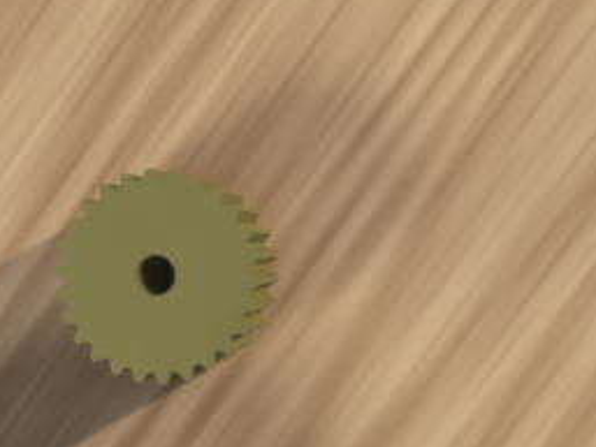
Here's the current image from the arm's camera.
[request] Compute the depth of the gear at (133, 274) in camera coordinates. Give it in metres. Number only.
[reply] 0.182
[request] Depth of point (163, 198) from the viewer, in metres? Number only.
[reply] 0.182
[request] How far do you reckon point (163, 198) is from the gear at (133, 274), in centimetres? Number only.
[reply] 1.5
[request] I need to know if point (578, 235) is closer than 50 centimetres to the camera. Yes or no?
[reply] Yes.
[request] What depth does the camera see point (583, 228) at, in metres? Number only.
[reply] 0.193
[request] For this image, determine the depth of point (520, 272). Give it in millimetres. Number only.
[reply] 194
